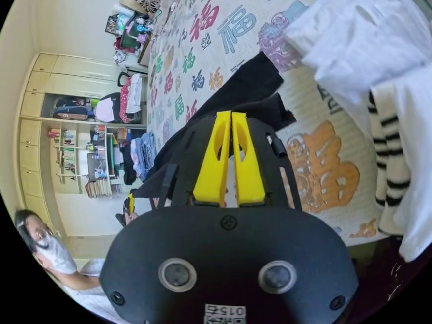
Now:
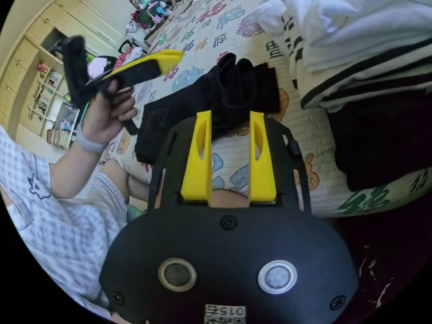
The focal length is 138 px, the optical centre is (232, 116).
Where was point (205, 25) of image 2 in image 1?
[205, 44]
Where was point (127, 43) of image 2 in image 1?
[123, 74]
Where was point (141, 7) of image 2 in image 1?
[120, 33]
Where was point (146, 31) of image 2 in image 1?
[136, 54]
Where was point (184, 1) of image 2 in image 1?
[161, 10]
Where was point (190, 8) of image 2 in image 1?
[171, 16]
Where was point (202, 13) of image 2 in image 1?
[192, 24]
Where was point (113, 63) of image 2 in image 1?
[119, 99]
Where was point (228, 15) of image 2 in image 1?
[232, 26]
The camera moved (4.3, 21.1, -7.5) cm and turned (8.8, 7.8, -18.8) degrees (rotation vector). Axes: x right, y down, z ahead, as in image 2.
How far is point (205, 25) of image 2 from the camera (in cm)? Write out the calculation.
In image 1: (205, 44)
Lens distortion: too large to triangulate
Depth ~ 57.3 cm
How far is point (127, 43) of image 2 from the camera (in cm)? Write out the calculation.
In image 1: (123, 74)
Lens distortion: too large to triangulate
Depth ~ 144.4 cm
